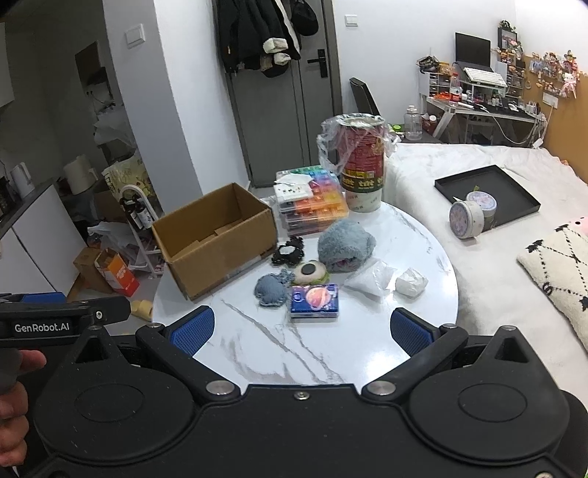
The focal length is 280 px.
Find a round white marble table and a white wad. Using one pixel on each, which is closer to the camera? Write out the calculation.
Round white marble table: pixel (331, 349), depth ≈ 36.2 cm
White wad: pixel (412, 283), depth ≈ 39.9 cm
Comparison: 36.2 < 39.9
Closer to the camera: round white marble table
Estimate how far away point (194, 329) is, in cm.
10.8
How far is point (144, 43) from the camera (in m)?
0.730
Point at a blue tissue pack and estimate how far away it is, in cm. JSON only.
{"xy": [315, 302], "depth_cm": 40.2}
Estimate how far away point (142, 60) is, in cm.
77.8
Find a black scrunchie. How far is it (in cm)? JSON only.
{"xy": [289, 250], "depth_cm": 50.7}
